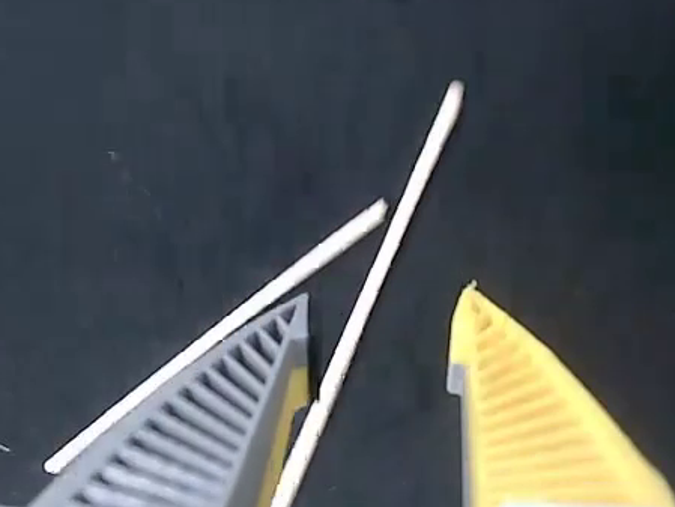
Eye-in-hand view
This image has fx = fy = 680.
What's the distance from my viewpoint to pixel (357, 279)? Reply in plain English. Answer: I'd estimate 24.9 centimetres.
How far off is the longer chopstick seen at (388, 235) from whoever took this picture? Reply in plain English. Answer: I'd estimate 24.4 centimetres.
distance from camera to pixel (60, 503)? Reply in plain English. Answer: Depth: 8.3 centimetres.
Give me the direct distance from pixel (659, 185) to the longer chopstick seen at (388, 235). Reply in plain English. Answer: It's about 9.0 centimetres.
Work out how far pixel (229, 185) is from pixel (203, 145). Reply in plain English. Answer: Around 2.0 centimetres.
